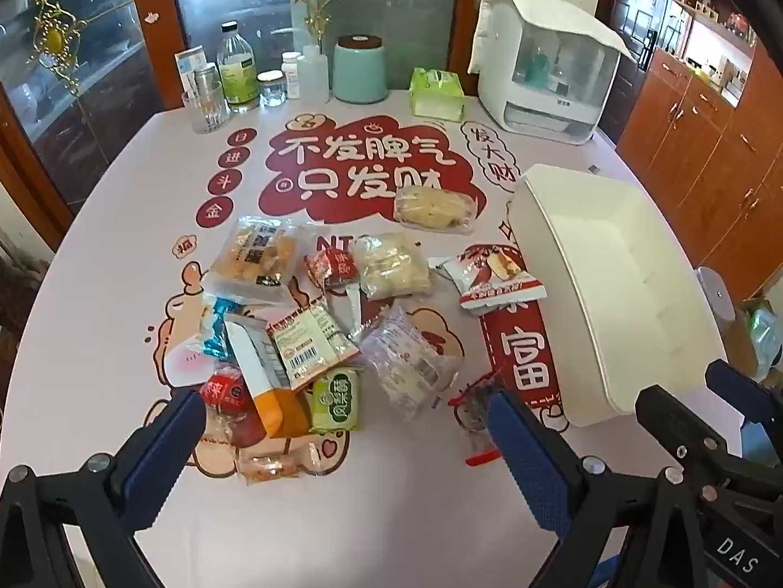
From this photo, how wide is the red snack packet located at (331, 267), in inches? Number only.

1.9

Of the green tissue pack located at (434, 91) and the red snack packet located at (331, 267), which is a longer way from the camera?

green tissue pack

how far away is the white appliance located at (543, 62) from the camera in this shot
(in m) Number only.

0.415

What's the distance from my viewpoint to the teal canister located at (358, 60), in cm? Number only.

51.4

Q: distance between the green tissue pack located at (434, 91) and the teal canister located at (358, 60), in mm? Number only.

152

